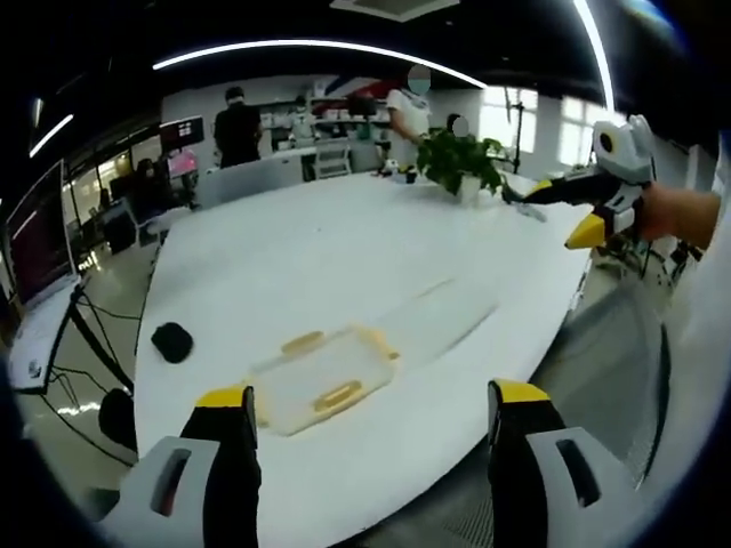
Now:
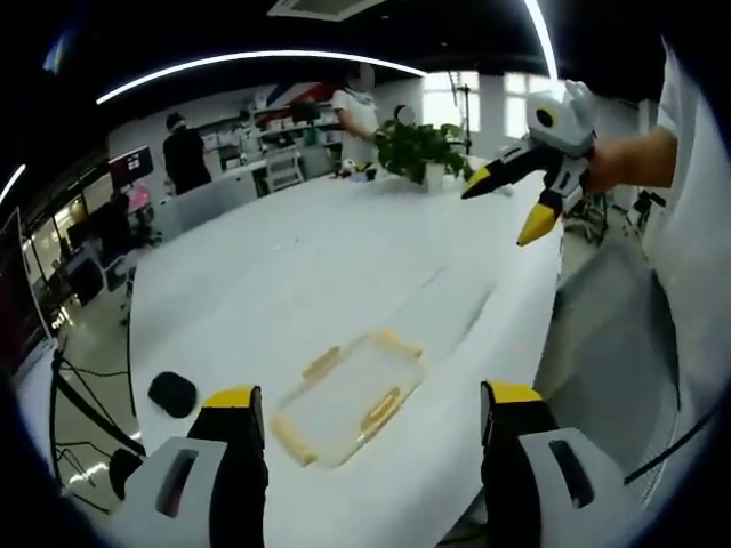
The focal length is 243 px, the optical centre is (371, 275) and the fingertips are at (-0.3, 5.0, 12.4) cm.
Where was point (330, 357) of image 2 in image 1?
[311, 340]
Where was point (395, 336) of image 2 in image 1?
[379, 335]
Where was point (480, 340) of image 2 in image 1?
[462, 358]
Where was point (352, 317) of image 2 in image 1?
[345, 309]
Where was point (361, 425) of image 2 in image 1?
[314, 405]
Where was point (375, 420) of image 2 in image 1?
[329, 405]
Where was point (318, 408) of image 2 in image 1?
[285, 381]
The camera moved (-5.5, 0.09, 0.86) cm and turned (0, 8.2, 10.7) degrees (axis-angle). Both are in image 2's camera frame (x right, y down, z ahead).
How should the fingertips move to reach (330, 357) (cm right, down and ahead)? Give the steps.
Same point in image 1: (311, 340)
Lens distortion: small
Without the rotation = (311, 340) rotated by (0, -8.2, -10.7) degrees = (287, 357)
Parallax in x = 287 - 330 = -43 px
Pixels from centre = 287 - 371 = -84 px
Depth = (focal length * move right - pixels from centre * move ahead) / parallax = (243 * (-5.5) - (-84) * 0.86) / (-43) = (-1336.5 - (-72.24)) / (-43) = -1264.26 / (-43) = 29.4 cm
Right of the camera ~ -5.3 cm
Down from the camera ~ 10.6 cm
From the fingertips = (right, down, depth) - fingertips = (-5.3, 10.6, 29.4) - (-0.3, 5.0, 12.4) = (-5.0, 5.6, 17.0) cm
Between the fingers? no
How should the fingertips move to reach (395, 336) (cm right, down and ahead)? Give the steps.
Same point in image 1: (379, 335)
Lens distortion: small
Without the rotation = (379, 335) rotated by (0, -8.2, -10.7) degrees = (355, 336)
Parallax in x = 355 - 395 = -40 px
Pixels from centre = 355 - 371 = -16 px
Depth = (focal length * move right - pixels from centre * move ahead) / parallax = (243 * (-5.5) - (-16) * 0.86) / (-40) = (-1336.5 - (-13.76)) / (-40) = -1322.74 / (-40) = 33.1 cm
Right of the camera ~ 3.4 cm
Down from the camera ~ 8.5 cm
From the fingertips = (right, down, depth) - fingertips = (3.4, 8.5, 33.1) - (-0.3, 5.0, 12.4) = (3.7, 3.5, 20.7) cm
Between the fingers? no
